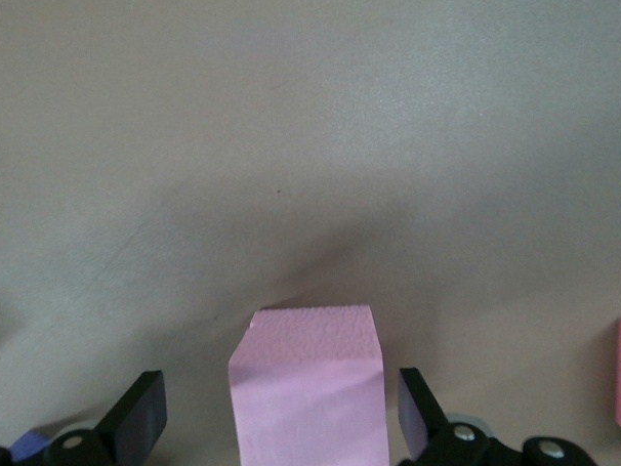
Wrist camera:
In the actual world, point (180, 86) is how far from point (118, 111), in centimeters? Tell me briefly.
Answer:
About 3.4 centimetres, straight-line.
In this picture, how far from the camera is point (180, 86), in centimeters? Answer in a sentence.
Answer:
The camera is 19.1 centimetres from point (180, 86).
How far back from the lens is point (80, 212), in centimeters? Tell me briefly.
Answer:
Close to 20.5 centimetres.
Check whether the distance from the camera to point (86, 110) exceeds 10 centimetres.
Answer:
Yes
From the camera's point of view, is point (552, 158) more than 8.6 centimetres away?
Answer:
Yes
